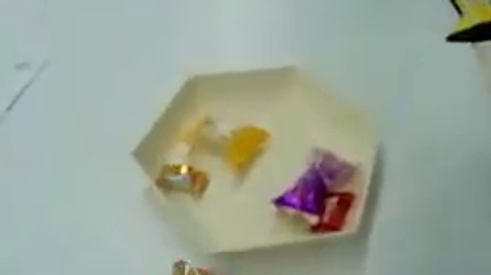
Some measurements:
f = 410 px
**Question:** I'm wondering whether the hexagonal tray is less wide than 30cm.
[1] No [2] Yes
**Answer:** [2]

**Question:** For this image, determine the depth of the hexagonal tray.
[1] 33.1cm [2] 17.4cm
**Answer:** [1]

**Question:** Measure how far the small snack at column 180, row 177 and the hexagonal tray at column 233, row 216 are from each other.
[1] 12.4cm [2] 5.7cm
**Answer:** [2]

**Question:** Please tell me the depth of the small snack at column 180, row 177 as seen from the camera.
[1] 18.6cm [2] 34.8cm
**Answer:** [2]

